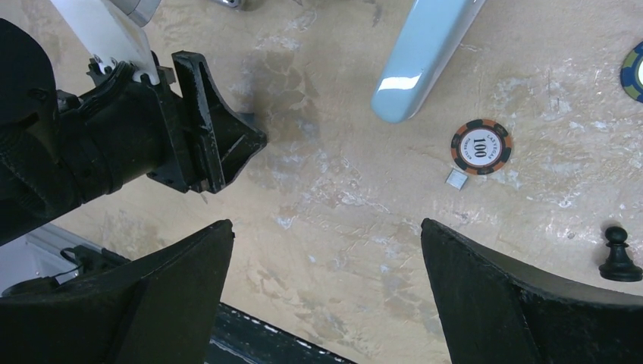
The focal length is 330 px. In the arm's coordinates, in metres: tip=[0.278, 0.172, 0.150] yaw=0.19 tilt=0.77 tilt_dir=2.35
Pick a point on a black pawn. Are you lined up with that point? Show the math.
Black pawn: pixel (619, 255)
Going straight down, the gripper lands at: (405, 188)
Offset right in the picture ≈ 0.139 m
Offset up in the picture ≈ -0.028 m
Picture right, in the arm's axes = (cos(yaw), sin(yaw)) = (cos(0.19), sin(0.19)) = (0.982, 0.189)
Picture up, in the arm's axes = (-sin(yaw), cos(yaw)) = (-0.189, 0.982)
Move = offset right * picture right + offset up * picture up = 0.139 * (0.982, 0.189) + (-0.028) * (-0.189, 0.982) = (0.142, -0.001) m
Target = tip + move = (0.278, 0.172) + (0.142, -0.001) = (0.420, 0.171) m
Distance to move = sqrt(0.142^2 + (-0.001)^2) = 0.142 m
Lined up (within 0.02 m)? 0.142 >= 0.02, so no
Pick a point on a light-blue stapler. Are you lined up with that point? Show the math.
Light-blue stapler: pixel (425, 53)
Going straight down, the gripper lands at: (405, 188)
Offset right in the picture ≈ 0.022 m
Offset up in the picture ≈ 0.094 m
Picture right, in the arm's axes = (cos(yaw), sin(yaw)) = (cos(0.19), sin(0.19)) = (0.982, 0.189)
Picture up, in the arm's axes = (-sin(yaw), cos(yaw)) = (-0.189, 0.982)
Move = offset right * picture right + offset up * picture up = 0.022 * (0.982, 0.189) + 0.094 * (-0.189, 0.982) = (0.004, 0.096) m
Target = tip + move = (0.278, 0.172) + (0.004, 0.096) = (0.282, 0.268) m
Distance to move = sqrt(0.004^2 + 0.096^2) = 0.096 m
Lined up (within 0.02 m)? 0.096 >= 0.02, so no
